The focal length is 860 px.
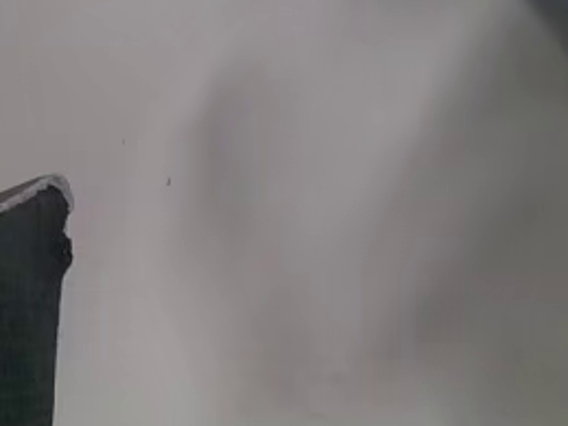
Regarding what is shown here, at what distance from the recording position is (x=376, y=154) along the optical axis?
5.00 inches

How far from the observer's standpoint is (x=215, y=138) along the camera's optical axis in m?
0.139

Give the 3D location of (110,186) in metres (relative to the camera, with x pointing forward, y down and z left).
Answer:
(0.146, -0.004, 0.029)

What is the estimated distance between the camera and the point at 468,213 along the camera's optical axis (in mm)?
119

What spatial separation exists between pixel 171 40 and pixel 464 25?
51 millimetres

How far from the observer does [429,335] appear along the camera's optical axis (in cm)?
12.0

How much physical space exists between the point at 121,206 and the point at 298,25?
0.042m

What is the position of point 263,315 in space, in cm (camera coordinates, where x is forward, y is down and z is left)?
(13.1, 1.5, 0.3)

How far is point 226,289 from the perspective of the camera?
13.4 centimetres

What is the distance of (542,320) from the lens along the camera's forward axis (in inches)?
4.44

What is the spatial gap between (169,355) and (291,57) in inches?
1.97

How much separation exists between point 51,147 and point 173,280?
1.41 inches

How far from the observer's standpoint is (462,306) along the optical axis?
4.66 inches

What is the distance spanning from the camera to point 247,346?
13.1cm

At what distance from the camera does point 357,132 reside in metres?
0.129

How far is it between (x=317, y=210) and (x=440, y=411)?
0.033 m

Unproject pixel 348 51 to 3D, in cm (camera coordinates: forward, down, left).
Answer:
(13.2, -2.5, -1.0)

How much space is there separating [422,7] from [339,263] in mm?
40
